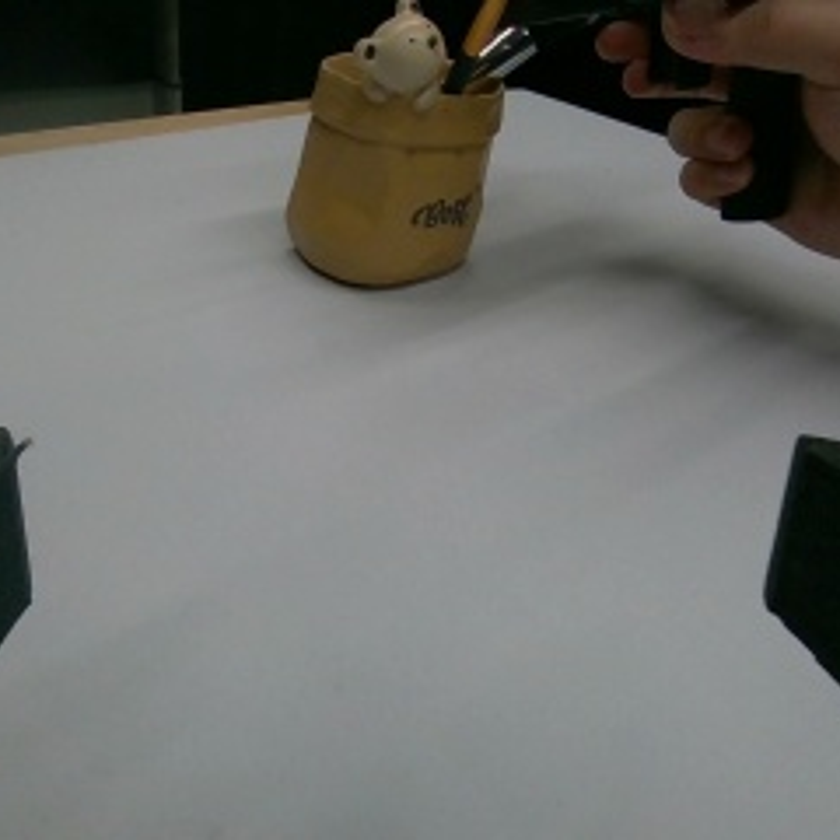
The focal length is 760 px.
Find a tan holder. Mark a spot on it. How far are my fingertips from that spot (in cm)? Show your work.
Where the fingertips would meet: pixel (384, 471), depth ≈ 11.4 cm
Tan holder: pixel (386, 183), depth ≈ 29.0 cm
Ahead = object depth - fingertip depth = 29.0 - 11.4 = 17.6 cm
Right of the fingertips ≈ 1.6 cm
Down from the fingertips ≈ -9.8 cm
Total distance = sqrt(ahead^2 + right^2 + down^2) = sqrt(17.6^2 + 1.6^2 + (-9.8)^2) = 20.2 cm
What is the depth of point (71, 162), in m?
0.409
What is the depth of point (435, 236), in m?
0.311
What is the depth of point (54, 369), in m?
0.251
